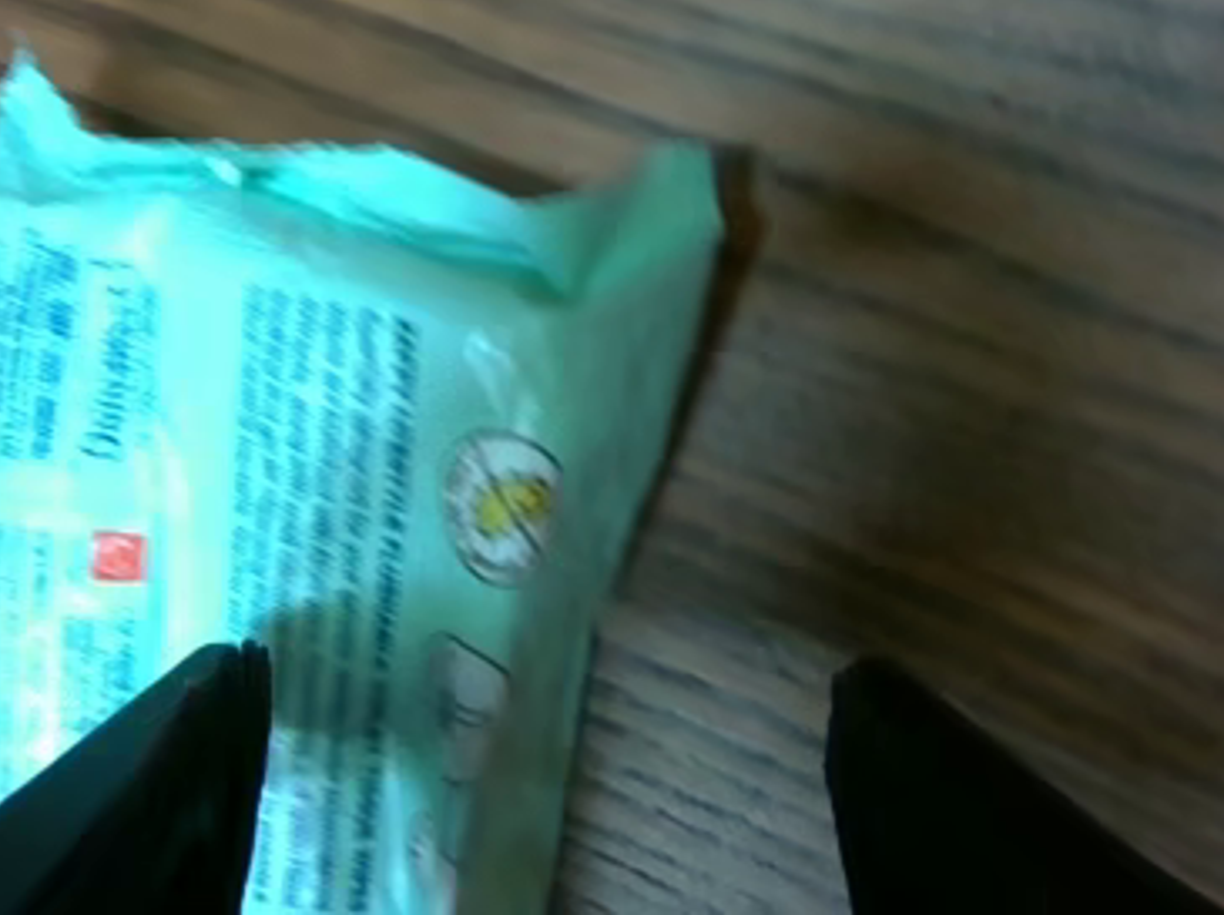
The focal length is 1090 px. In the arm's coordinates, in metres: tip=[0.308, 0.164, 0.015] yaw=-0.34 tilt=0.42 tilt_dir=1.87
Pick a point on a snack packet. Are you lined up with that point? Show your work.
Snack packet: at (330, 356)
Spot straight below the gripper: (570, 674)
Offset right in the picture ≈ -0.020 m
Offset up in the picture ≈ 0.030 m
Picture right, in the arm's axes = (cos(yaw), sin(yaw)) = (cos(-0.34), sin(-0.34)) = (0.943, -0.333)
Picture up, in the arm's axes = (-sin(yaw), cos(yaw)) = (0.333, 0.943)
Move = offset right · picture right + offset up · picture up = -0.020 · (0.943, -0.333) + 0.030 · (0.333, 0.943) = (-0.009, 0.035) m
Target = tip + move = (0.308, 0.164) + (-0.009, 0.035) = (0.299, 0.199) m
Length of the move = √((-0.009)² + 0.035²) = 0.036 m
Lined up (within 0.02 m)? 0.036 ≥ 0.02, so no
